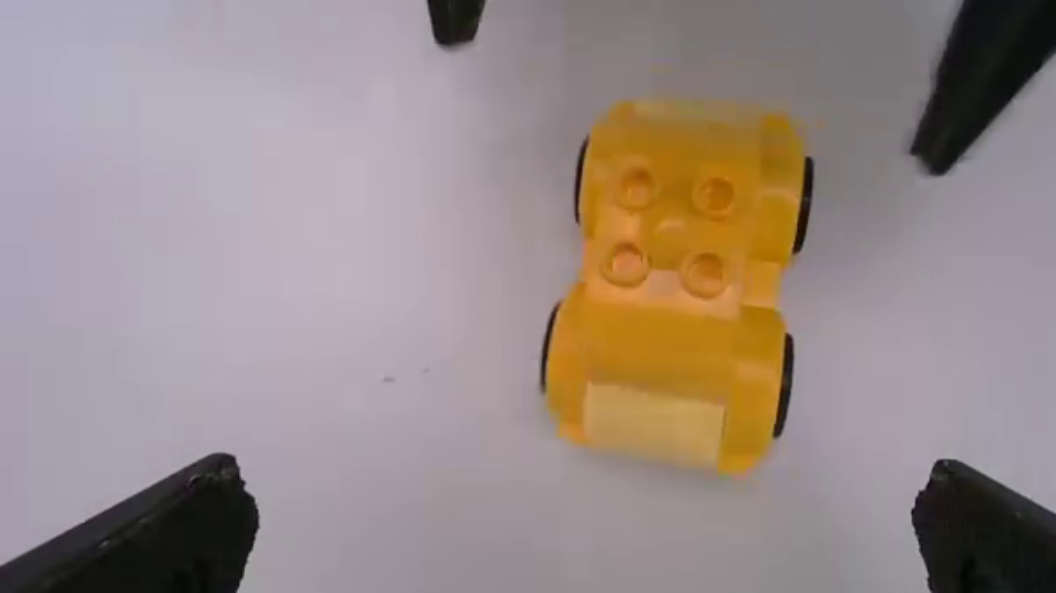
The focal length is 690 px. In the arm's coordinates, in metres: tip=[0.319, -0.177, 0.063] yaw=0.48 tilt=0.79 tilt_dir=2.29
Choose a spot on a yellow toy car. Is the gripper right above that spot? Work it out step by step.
Yellow toy car: pixel (660, 365)
Where the gripper would land: (664, 481)
Gap right in the picture ≈ 0.005 m
Gap up in the picture ≈ 0.025 m
Picture right, in the arm's axes = (cos(yaw), sin(yaw)) = (cos(0.48), sin(0.48)) = (0.887, 0.462)
Picture up, in the arm's axes = (-sin(yaw), cos(yaw)) = (-0.462, 0.887)
Move = gap right × picture right + gap up × picture up = 0.005 × (0.887, 0.462) + 0.025 × (-0.462, 0.887) = (-0.007, 0.024) m
Goal = tip + move = (0.319, -0.177) + (-0.007, 0.024) = (0.312, -0.153) m
Distance to move = √((-0.007)² + 0.024²) = 0.025 m
Lined up (within 0.02 m)? 0.025 ≥ 0.02, so no
